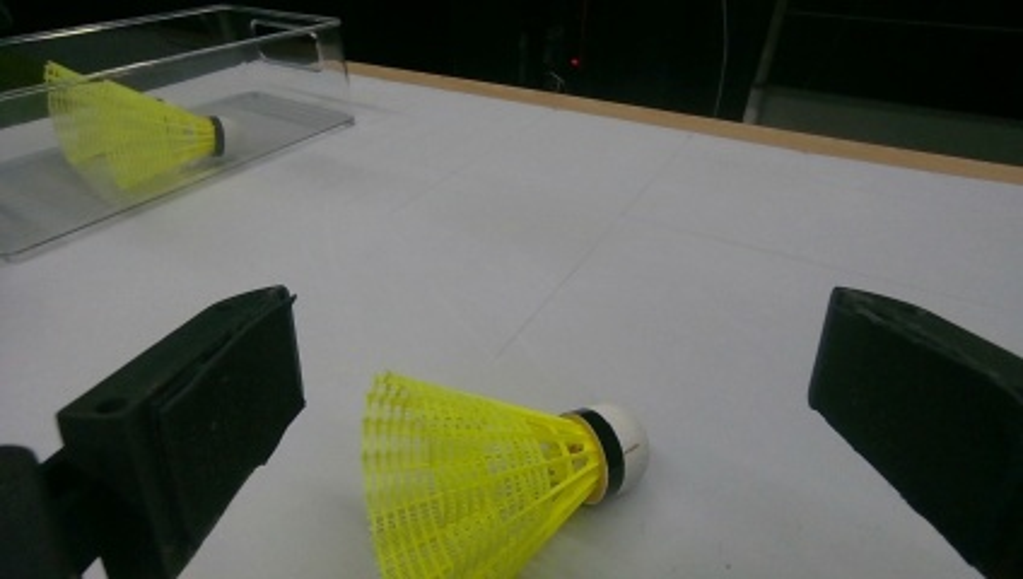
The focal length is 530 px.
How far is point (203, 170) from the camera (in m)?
0.334
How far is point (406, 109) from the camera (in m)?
0.447
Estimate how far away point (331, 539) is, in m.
0.154
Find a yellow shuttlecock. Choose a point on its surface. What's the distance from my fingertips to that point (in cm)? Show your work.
Where the fingertips would meet: at (552, 319), depth: about 11.2 cm
Yellow shuttlecock: at (495, 476), depth: about 11.6 cm
Forward = object depth - fingertip depth = 11.6 - 11.2 = 0.4 cm
Right of the fingertips: about -1.2 cm
Down from the fingertips: about 3.5 cm
Straight-line distance = sqrt(forward^2 + right^2 + down^2) = sqrt(0.4^2 + (-1.2)^2 + 3.5^2) = 3.7 cm
